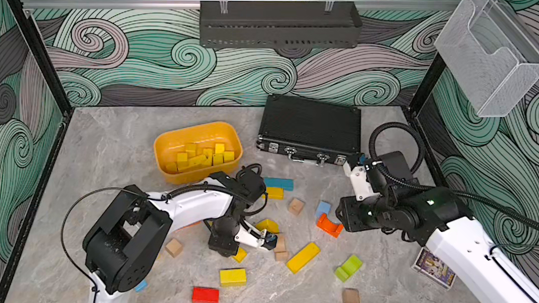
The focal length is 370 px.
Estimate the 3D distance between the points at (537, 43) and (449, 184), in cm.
46.1
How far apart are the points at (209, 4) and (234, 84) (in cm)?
31.6
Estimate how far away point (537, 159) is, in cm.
80.3
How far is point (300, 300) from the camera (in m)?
0.849
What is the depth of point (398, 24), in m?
1.042
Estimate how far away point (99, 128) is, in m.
1.186
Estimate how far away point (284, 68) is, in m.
1.172
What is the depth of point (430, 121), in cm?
120.3
